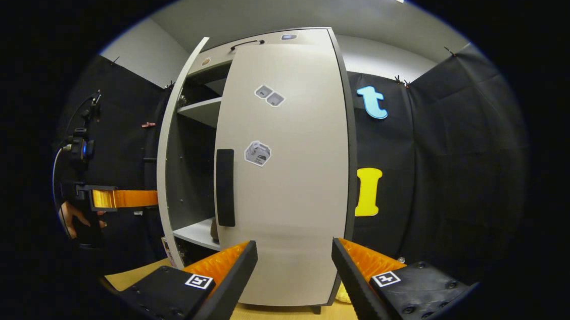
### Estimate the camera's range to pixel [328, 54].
Around 301 mm.

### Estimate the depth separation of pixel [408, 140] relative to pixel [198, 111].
Around 355 mm.

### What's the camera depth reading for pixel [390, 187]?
Around 803 mm.

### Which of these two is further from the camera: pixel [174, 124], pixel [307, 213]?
Pixel [174, 124].

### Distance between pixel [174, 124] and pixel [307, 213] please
Around 502 mm.

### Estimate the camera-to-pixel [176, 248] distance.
Around 356 mm.

